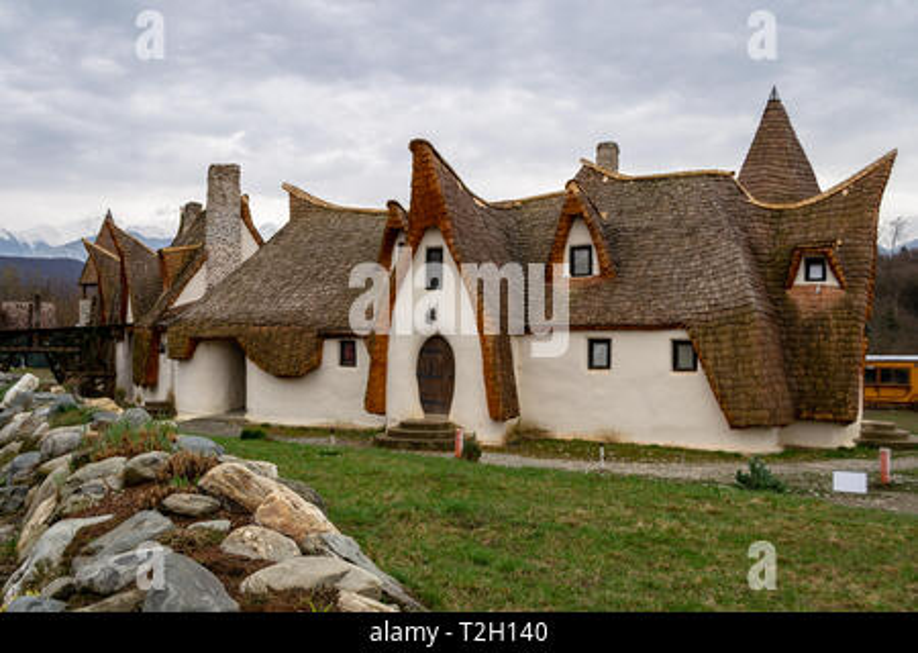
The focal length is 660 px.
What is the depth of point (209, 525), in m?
5.85
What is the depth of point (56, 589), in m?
4.92
